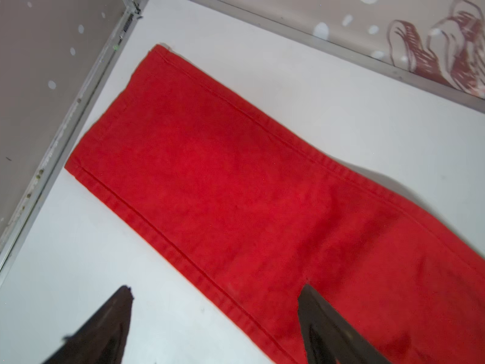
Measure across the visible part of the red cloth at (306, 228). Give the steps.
True span ≈ 19.2 cm
Opposite edges: (243, 330), (345, 167)
Span in the image = √((345 - 243)² + (330 - 167)²) = 192 px
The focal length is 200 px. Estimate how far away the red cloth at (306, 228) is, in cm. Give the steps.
Depth = focal length × true span / span in the image = 200 × 19.2 / 192 = 20.0 cm
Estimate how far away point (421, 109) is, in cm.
22.9
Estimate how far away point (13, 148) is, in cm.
25.0
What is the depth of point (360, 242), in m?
0.209
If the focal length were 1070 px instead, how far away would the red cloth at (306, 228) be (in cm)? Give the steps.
Depth = focal length × true span / span in the image = 1070 × 19.2 / 192 = 107.0 cm
